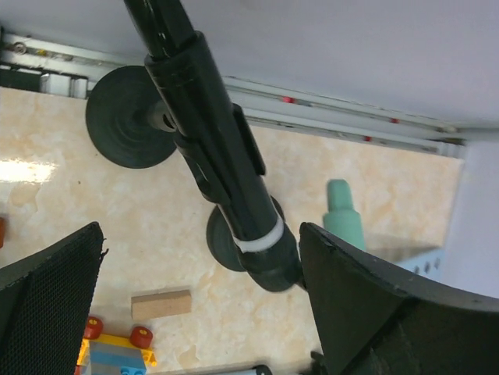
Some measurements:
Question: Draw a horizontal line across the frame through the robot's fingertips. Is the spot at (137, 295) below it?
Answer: yes

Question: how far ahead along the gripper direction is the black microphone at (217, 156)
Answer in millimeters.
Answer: 51 millimeters

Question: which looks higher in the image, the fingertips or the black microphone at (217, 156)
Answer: the black microphone at (217, 156)

